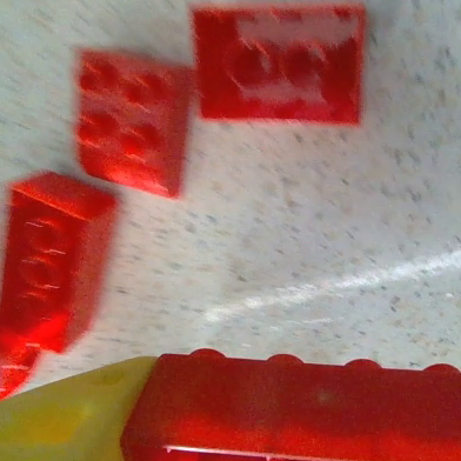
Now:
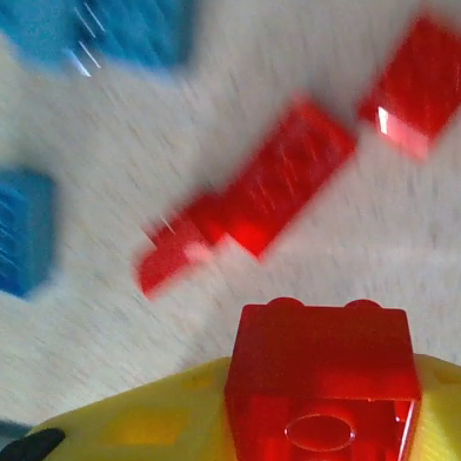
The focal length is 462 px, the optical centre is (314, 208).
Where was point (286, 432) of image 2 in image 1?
moved
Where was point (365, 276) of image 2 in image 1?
[197, 335]
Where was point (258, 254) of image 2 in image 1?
[60, 346]
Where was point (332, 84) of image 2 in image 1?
[74, 150]
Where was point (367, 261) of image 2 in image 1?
[192, 318]
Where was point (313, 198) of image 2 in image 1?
[78, 273]
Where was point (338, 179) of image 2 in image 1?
[124, 242]
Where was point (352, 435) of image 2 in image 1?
moved
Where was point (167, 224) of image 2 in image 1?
out of view
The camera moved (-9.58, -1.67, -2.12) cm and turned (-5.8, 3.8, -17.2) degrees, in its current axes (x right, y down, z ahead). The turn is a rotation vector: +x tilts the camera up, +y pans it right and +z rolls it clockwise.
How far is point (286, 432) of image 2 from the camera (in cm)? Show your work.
Match in image 1: it moved, so can't triangulate
Depth ≈ 7.4 cm
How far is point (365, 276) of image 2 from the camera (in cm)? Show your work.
Match in image 1: (197, 335)
Lens distortion: small
Corrected for the turn = (197, 335) rotated by (5.8, -3.8, 17.2) degrees = (141, 244)
Parallax in x = 141 − 365 = -224 px
Pixels from centre = 141 − 314 = -173 px
Depth = (focal length × move right − pixels from centre × move ahead) ÷ parallax = (462 × (-9.58) − (-173) × (-2.12)) ÷ (-224) = (-4425.96 − 366.76) ÷ (-224) = -4792.72 ÷ (-224) = 21.4 cm
